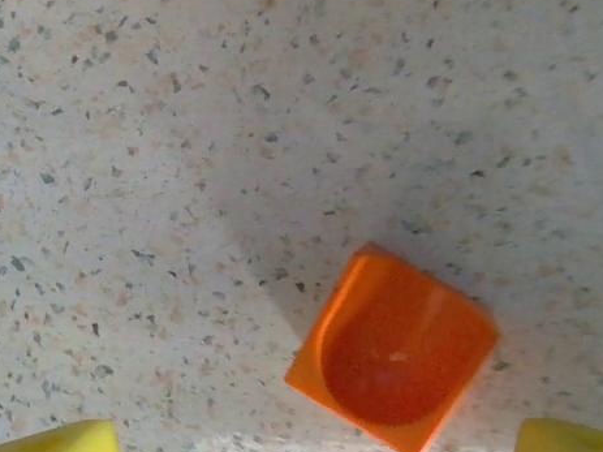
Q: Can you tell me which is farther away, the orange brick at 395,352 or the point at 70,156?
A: the point at 70,156
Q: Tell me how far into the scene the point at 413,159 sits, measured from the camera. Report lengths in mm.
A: 111 millimeters
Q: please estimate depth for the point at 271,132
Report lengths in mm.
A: 119 millimeters
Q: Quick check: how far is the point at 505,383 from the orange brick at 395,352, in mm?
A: 29 millimeters
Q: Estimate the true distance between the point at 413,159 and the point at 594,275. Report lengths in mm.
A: 45 millimeters
